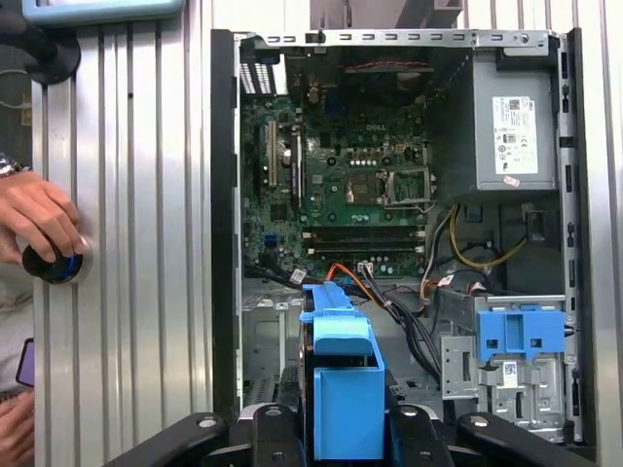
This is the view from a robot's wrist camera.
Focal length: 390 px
What is the depth value of point column 471, row 222? Tell me briefly.
=> About 52.9 centimetres from the camera.
For my depth test, please say which of point column 113, row 213 and point column 228, row 413 is the farther object. Tell me briefly.
=> Point column 113, row 213, by depth.
What's the depth to point column 31, row 347? Answer in a sentence.
=> It's about 65.9 centimetres away.
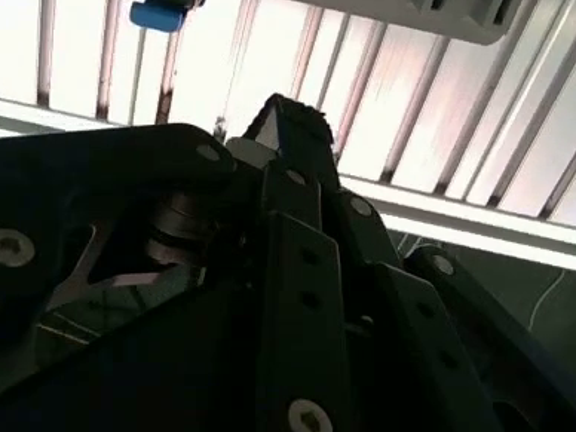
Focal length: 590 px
What is the depth value of point column 472, row 309? Tell me briefly.
=> About 11.3 centimetres from the camera.
For my depth test, please say which of point column 564, row 324 and point column 119, row 210 is the farther object. Tell me briefly.
=> Point column 564, row 324, by depth.
What's the depth to point column 514, row 346? Answer in a sentence.
=> It's about 10.7 centimetres away.
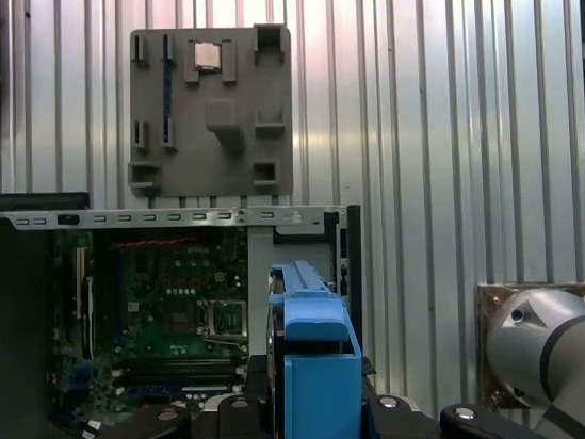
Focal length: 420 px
What is the depth value of point column 164, row 248? Tell me briefly.
=> About 52.3 centimetres from the camera.
What's the depth to point column 11, row 360? Answer in a sentence.
=> It's about 41.3 centimetres away.
